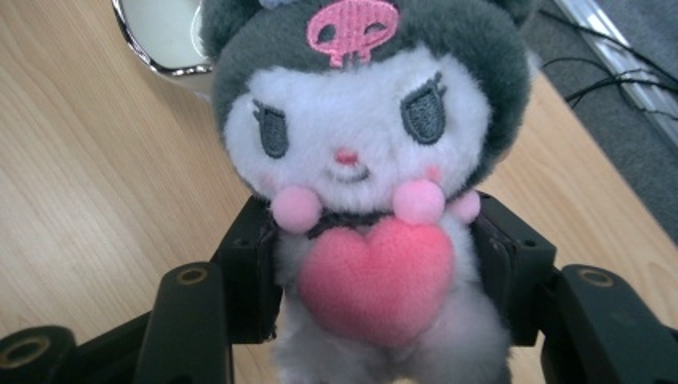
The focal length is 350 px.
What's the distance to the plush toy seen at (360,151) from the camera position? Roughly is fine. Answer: 7 cm
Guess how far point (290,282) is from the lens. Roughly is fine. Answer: 8 cm
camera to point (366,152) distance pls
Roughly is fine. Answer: 7 cm
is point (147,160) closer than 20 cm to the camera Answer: no
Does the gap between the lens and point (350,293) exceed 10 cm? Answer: no
